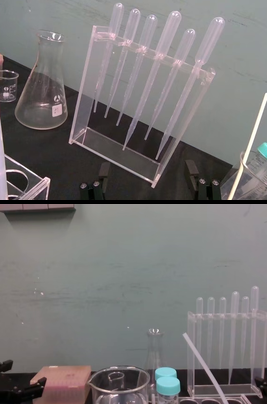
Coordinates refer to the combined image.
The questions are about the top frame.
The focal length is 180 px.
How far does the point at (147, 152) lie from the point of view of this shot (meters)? 0.343 meters.
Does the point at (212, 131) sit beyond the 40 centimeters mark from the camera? Yes.
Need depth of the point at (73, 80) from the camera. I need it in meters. 0.802 meters.
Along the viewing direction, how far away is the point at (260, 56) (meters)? 0.526 meters.
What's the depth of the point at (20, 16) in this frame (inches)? 31.4 inches.
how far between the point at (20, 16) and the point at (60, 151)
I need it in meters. 0.772 meters.
